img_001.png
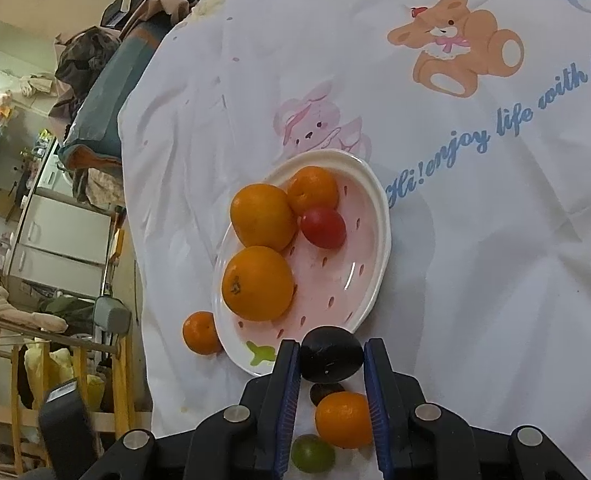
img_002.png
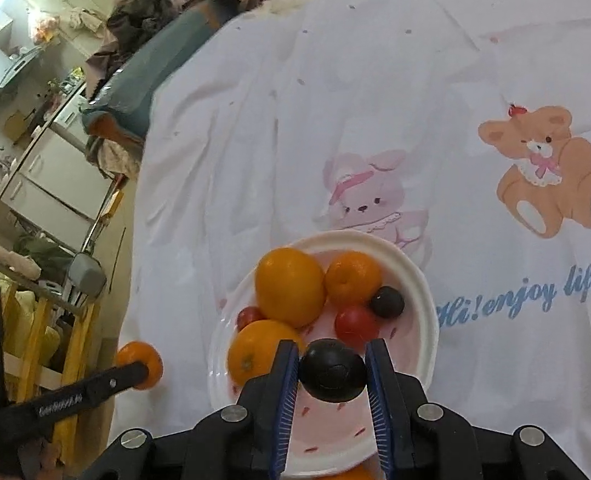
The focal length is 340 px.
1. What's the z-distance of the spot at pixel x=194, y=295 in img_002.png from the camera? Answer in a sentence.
The spot at pixel x=194, y=295 in img_002.png is at a depth of 13.9 inches.
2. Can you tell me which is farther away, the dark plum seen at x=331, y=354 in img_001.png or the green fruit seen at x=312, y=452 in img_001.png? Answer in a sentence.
As for the dark plum seen at x=331, y=354 in img_001.png and the green fruit seen at x=312, y=452 in img_001.png, the farther away is the green fruit.
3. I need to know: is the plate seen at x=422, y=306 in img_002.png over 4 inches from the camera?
yep
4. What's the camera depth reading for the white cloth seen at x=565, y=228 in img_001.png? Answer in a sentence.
The white cloth seen at x=565, y=228 in img_001.png lies at roughly 5.9 inches from the camera.
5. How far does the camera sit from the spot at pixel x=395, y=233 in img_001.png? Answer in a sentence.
The distance from the camera to the spot at pixel x=395, y=233 in img_001.png is 9.1 inches.
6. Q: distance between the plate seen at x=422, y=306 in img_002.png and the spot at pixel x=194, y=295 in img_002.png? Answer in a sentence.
The Euclidean distance from the plate seen at x=422, y=306 in img_002.png to the spot at pixel x=194, y=295 in img_002.png measures 9.5 inches.
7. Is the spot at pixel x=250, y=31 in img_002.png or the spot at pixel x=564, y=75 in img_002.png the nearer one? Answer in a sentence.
Comparing how far the spot at pixel x=250, y=31 in img_002.png and the spot at pixel x=564, y=75 in img_002.png are from the camera, the nearer is the spot at pixel x=564, y=75 in img_002.png.
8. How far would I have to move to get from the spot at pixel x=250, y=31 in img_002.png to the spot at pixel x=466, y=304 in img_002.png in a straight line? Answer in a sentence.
The vector from the spot at pixel x=250, y=31 in img_002.png to the spot at pixel x=466, y=304 in img_002.png has a length of 26.1 inches.
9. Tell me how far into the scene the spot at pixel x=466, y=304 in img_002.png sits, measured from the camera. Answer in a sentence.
The spot at pixel x=466, y=304 in img_002.png appears at a camera distance of 8.0 inches.
